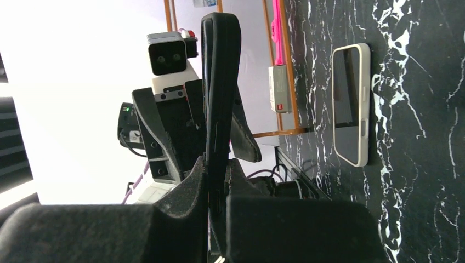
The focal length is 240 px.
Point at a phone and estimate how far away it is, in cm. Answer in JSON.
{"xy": [351, 56], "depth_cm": 28.3}
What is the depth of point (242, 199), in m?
0.035
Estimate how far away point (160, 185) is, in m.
0.440
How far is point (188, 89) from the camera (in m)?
0.273
